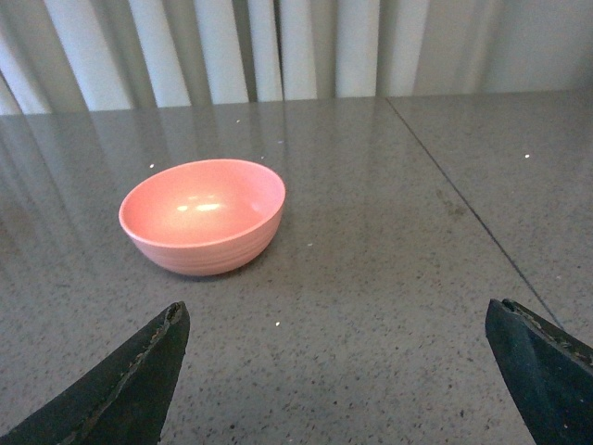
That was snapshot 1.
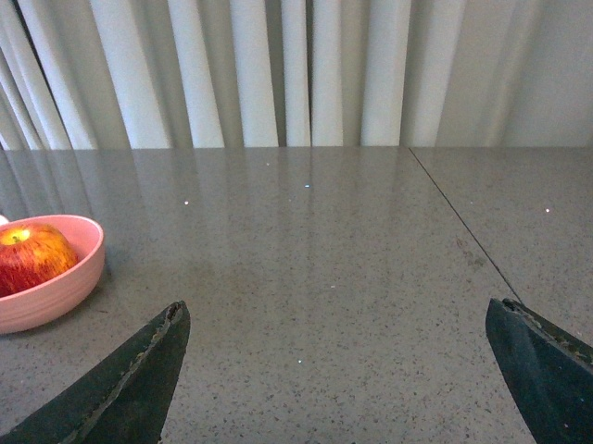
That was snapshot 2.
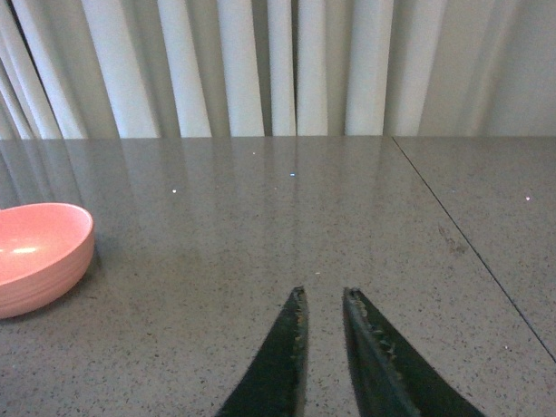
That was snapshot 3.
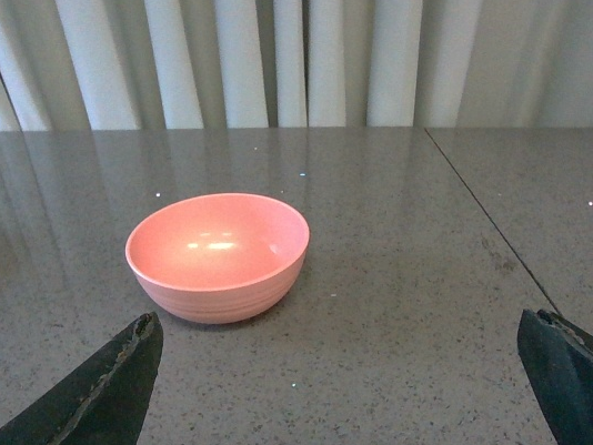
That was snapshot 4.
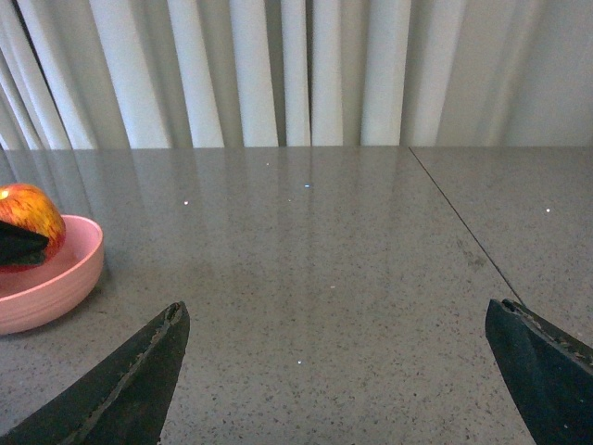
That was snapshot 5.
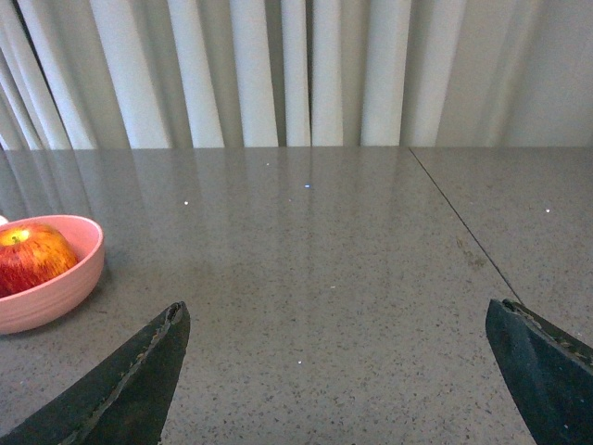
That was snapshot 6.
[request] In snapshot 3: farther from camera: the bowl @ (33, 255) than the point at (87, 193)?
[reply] no
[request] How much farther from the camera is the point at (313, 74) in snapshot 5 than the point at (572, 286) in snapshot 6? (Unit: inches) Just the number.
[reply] 11.5
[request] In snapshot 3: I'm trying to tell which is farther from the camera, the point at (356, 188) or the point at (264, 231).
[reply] point at (356, 188)
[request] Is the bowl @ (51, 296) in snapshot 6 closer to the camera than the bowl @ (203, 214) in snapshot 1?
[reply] yes
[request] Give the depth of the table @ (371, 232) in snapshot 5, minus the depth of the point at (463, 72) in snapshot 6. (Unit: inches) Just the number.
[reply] -8.8
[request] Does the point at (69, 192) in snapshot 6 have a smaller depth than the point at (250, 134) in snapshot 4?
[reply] yes
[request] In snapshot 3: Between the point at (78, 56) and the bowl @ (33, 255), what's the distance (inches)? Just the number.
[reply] 17.6
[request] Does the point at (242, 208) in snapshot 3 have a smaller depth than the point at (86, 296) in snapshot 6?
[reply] no
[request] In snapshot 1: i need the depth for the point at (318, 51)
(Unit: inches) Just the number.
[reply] 25.0
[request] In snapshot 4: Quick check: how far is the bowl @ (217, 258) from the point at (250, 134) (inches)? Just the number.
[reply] 13.1
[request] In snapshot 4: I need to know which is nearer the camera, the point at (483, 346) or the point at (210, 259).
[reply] point at (483, 346)
